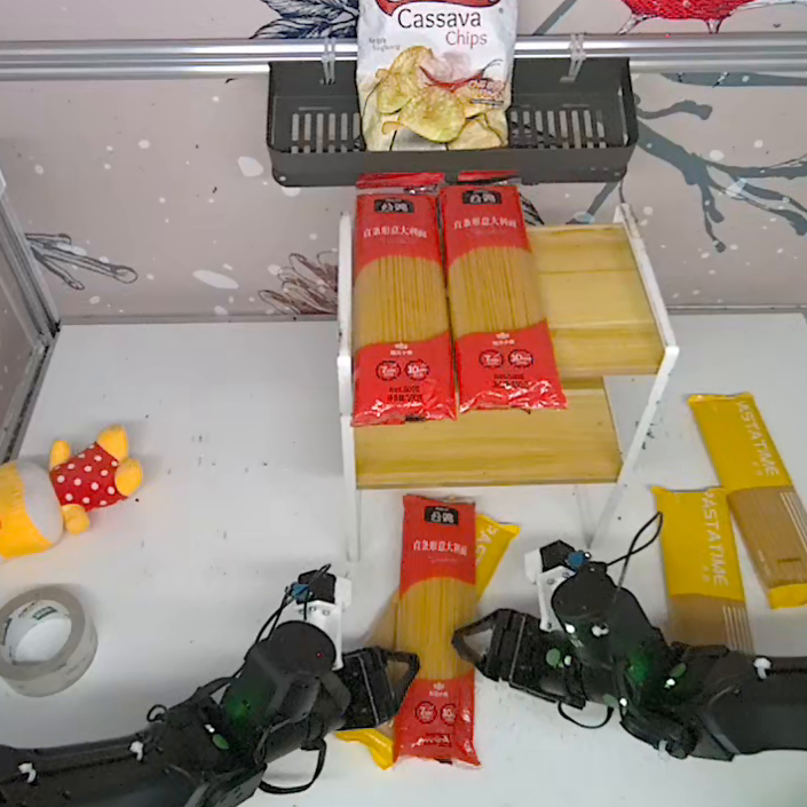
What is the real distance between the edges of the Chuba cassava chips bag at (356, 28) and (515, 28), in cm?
16.7
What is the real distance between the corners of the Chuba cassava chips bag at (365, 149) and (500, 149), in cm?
14.7
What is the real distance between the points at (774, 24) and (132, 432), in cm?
91.4
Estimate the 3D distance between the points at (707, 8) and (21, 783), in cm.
98.6
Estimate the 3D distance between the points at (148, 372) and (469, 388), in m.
0.676
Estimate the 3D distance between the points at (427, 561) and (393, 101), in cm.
50.3
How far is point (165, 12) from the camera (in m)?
0.935
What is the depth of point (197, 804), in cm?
61.0
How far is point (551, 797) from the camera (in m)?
0.811
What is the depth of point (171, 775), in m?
0.586
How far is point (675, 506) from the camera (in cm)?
100.9
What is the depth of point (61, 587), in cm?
96.2
